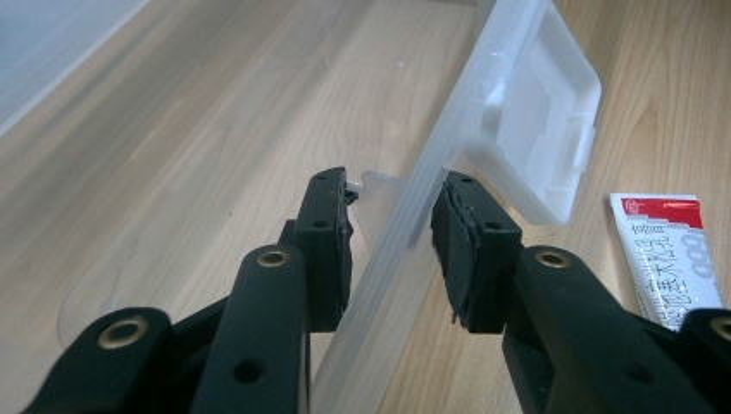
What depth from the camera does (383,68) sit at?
249 mm

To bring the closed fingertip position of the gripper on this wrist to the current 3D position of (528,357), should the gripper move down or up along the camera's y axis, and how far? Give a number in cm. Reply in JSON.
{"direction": "down", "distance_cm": 2.7}

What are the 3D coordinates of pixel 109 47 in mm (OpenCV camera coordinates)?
(-215, -134, 311)

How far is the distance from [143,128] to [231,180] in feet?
0.293

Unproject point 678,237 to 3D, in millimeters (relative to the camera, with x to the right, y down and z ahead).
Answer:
(131, 13, 156)

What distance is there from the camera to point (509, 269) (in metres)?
0.079

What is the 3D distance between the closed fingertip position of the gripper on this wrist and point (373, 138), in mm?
116

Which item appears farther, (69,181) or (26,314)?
(69,181)

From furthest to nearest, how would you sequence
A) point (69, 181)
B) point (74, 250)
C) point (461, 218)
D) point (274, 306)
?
point (69, 181), point (74, 250), point (461, 218), point (274, 306)

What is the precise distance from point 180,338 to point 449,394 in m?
0.119

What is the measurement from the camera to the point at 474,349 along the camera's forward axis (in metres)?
0.156

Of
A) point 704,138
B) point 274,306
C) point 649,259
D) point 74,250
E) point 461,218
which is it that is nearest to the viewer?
point 274,306

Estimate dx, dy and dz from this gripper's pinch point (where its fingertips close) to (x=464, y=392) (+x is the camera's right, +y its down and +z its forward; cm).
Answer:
(3.0, 7.2, 3.8)

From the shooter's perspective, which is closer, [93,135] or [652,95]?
[652,95]

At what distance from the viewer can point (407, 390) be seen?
0.153m

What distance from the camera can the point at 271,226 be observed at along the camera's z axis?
0.658 ft

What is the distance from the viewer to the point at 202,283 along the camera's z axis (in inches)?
7.49

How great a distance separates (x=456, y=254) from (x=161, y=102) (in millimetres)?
258

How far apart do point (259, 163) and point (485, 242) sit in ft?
0.572

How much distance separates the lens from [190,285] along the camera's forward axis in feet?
0.627

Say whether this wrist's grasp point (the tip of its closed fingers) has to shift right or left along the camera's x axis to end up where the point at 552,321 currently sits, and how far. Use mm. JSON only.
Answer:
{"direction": "right", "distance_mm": 20}

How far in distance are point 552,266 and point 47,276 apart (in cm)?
25.5

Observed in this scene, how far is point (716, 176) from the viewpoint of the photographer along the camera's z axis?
176 mm

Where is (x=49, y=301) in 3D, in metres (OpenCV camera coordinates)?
(-0.170, 0.050, 0.199)

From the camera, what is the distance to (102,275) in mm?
202

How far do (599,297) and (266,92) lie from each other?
0.238m
